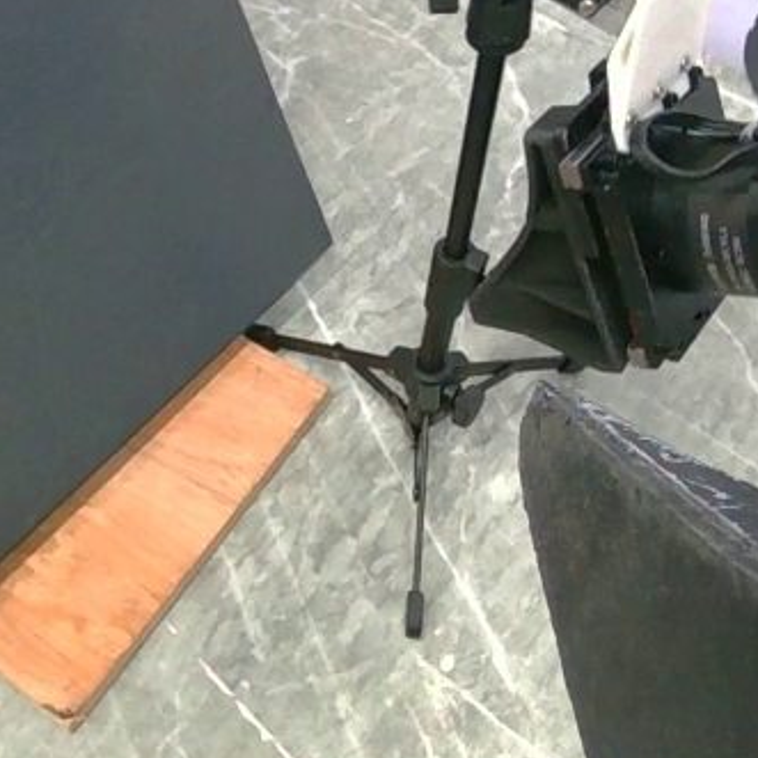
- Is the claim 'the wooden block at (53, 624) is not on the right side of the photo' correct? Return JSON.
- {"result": "yes"}
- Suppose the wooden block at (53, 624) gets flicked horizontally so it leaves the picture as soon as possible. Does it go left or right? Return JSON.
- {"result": "left"}
